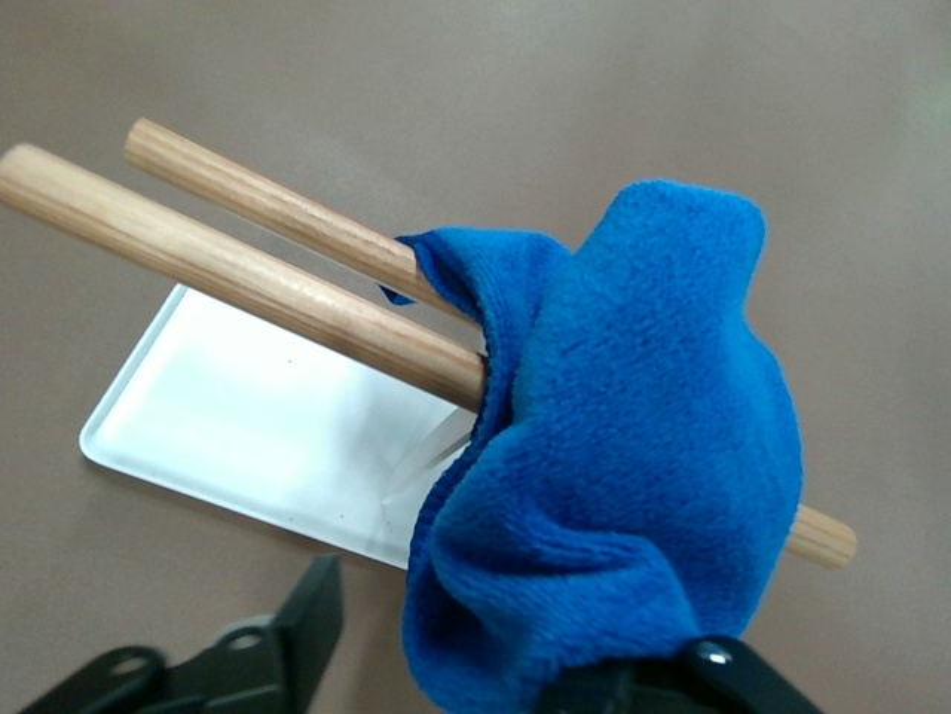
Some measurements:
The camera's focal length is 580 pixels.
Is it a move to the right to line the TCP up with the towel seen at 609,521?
Yes.
